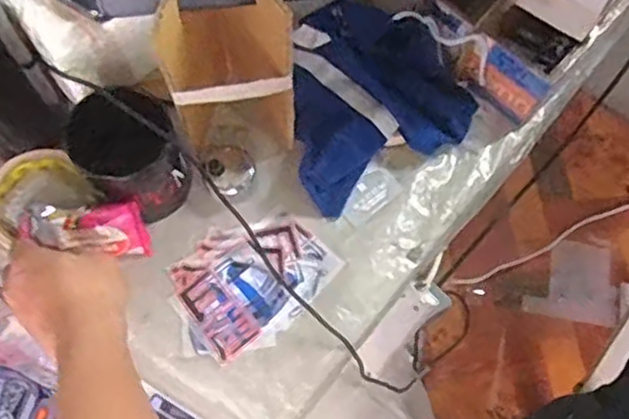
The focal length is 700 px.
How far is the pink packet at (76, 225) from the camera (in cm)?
58.3
